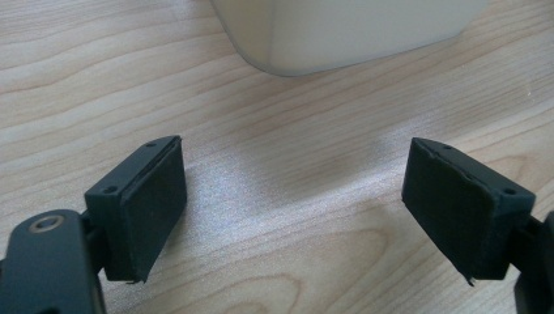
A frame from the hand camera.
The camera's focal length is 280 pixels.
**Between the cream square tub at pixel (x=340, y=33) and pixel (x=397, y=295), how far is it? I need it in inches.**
About 4.1 inches.

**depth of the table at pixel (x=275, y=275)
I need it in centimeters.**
Roughly 9.7 centimeters from the viewpoint.

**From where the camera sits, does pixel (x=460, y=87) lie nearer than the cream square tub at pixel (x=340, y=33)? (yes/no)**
no

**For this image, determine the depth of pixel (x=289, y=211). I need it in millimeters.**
Close to 108 millimeters.

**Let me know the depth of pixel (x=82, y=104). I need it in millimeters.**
Estimated at 118 millimeters.

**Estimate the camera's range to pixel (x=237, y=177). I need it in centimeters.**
Its depth is about 11.1 centimeters.

